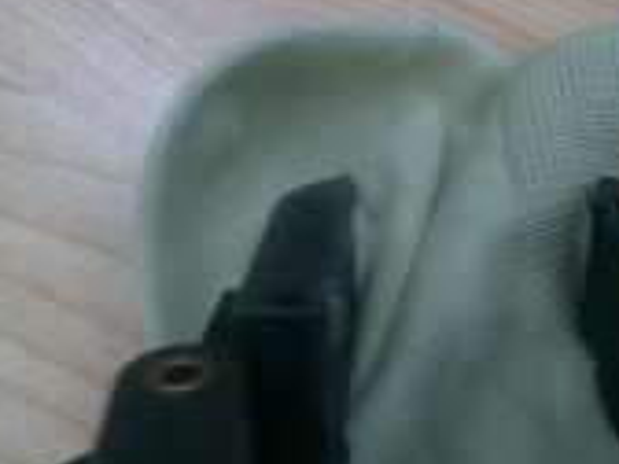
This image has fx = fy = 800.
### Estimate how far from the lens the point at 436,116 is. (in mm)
106 millimeters

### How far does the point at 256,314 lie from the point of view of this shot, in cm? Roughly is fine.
7 centimeters

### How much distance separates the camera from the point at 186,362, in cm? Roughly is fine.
7 centimeters

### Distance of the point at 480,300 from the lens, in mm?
93 millimeters

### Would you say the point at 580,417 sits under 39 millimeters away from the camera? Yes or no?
no

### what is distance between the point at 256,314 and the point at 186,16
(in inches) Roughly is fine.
3 inches

